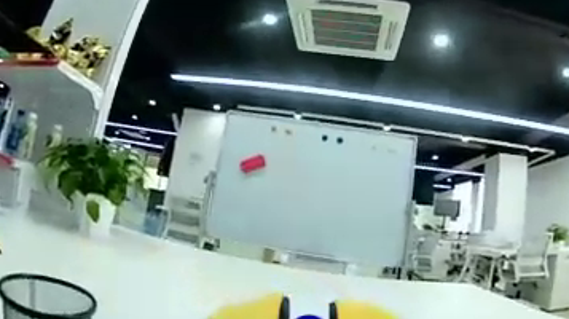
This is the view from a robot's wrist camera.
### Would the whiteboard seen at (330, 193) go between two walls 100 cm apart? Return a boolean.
true

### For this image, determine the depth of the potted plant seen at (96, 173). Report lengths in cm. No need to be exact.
84 cm

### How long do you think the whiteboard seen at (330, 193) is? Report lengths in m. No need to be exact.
0.88 m

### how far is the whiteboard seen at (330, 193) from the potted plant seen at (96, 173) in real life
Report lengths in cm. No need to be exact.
95 cm

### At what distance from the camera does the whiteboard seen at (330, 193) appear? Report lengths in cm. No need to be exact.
144 cm

